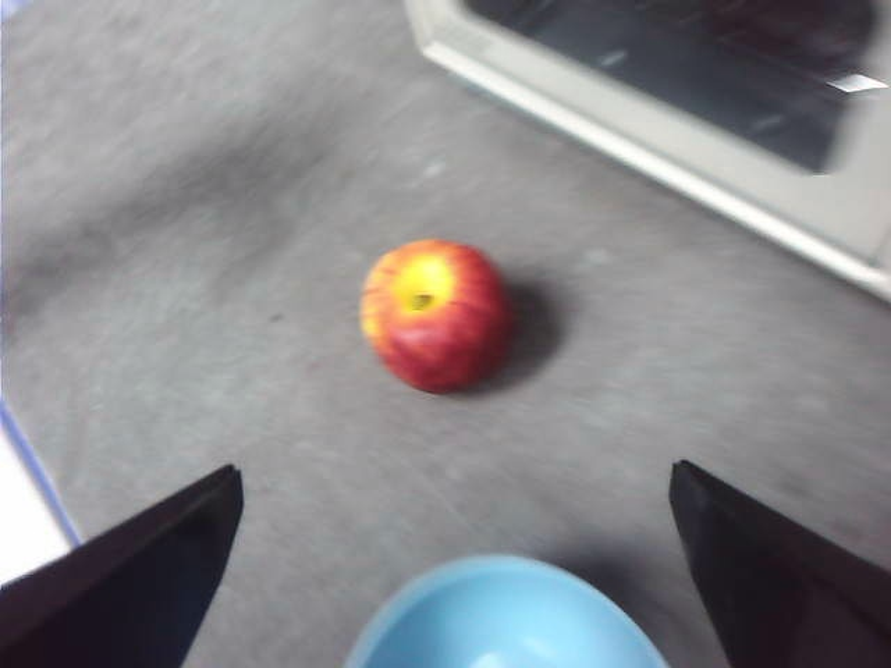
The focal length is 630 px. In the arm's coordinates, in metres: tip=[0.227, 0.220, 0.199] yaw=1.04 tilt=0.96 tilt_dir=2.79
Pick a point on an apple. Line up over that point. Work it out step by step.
Apple: at (435, 316)
Going straight down, the gripper lands at: (547, 604)
Error right in the picture: about -0.037 m
Error up in the picture: about 0.113 m
Picture right, in the arm's axes = (cos(yaw), sin(yaw)) = (cos(1.04), sin(1.04)) = (0.506, 0.862)
Picture up, in the arm's axes = (-sin(yaw), cos(yaw)) = (-0.862, 0.506)
Move = error right * picture right + error up * picture up = -0.037 * (0.506, 0.862) + 0.113 * (-0.862, 0.506) = (-0.116, 0.025) m
Target = tip + move = (0.227, 0.220) + (-0.116, 0.025) = (0.111, 0.245) m
Length of the move = sqrt((-0.116)^2 + 0.025^2) = 0.119 m
Already lined up (within 0.02 m)? 0.119 >= 0.02, so no
